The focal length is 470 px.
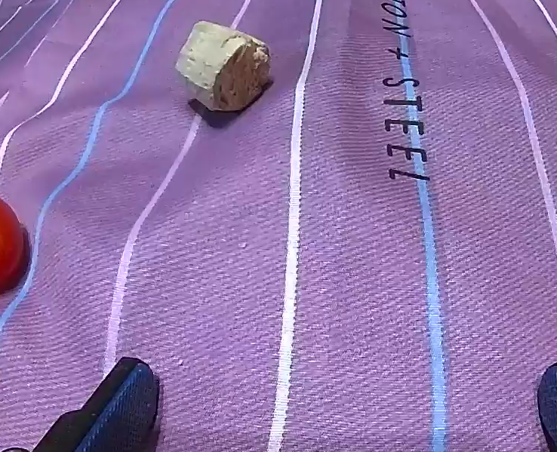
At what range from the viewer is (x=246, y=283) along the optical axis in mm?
130

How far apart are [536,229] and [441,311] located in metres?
0.044

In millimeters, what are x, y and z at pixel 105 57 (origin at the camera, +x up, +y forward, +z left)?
(87, 221, 93)

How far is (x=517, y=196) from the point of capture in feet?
0.449

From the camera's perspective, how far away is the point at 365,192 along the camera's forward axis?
5.66 inches

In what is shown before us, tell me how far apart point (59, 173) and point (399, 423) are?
150 mm

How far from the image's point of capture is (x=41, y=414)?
0.112 metres

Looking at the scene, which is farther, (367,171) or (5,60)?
(5,60)

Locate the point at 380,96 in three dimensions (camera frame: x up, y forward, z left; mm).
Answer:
(50, 169, -38)

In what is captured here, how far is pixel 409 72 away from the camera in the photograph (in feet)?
0.580

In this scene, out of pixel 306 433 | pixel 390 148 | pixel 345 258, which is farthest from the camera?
pixel 390 148

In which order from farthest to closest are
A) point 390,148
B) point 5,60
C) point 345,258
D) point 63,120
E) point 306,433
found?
point 5,60
point 63,120
point 390,148
point 345,258
point 306,433

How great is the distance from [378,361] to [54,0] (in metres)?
0.342

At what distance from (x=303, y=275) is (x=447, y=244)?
43mm

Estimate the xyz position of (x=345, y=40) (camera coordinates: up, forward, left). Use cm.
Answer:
(8.1, 19.0, -2.7)

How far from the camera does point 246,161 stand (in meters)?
0.157

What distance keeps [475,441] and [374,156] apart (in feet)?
0.311

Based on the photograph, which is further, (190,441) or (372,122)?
(372,122)

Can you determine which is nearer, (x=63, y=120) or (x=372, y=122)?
(x=372, y=122)

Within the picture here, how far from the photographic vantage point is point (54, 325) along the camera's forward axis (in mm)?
129

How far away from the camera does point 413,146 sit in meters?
0.153

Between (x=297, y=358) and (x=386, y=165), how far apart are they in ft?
0.232

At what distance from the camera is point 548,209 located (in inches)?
5.20
